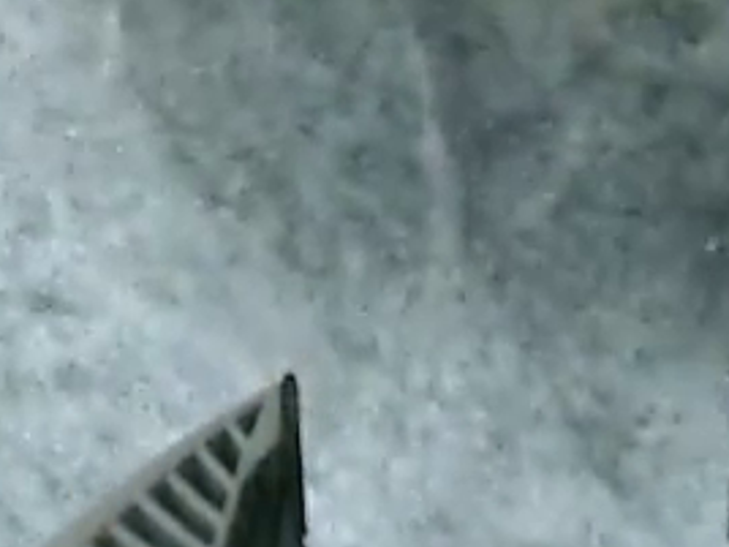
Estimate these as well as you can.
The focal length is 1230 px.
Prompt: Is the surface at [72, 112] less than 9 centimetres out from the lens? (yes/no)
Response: No.

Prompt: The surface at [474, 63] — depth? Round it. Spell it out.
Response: Fourteen centimetres.

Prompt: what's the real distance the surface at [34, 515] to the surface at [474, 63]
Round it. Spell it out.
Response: Nine centimetres.

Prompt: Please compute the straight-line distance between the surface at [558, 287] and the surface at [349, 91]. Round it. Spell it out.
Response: Three centimetres.

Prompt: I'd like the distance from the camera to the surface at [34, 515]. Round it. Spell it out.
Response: Eighteen centimetres.

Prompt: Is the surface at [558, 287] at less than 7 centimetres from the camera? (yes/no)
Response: No.

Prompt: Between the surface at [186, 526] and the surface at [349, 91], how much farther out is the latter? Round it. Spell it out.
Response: Four centimetres.

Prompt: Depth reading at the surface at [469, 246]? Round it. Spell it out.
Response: Fourteen centimetres.

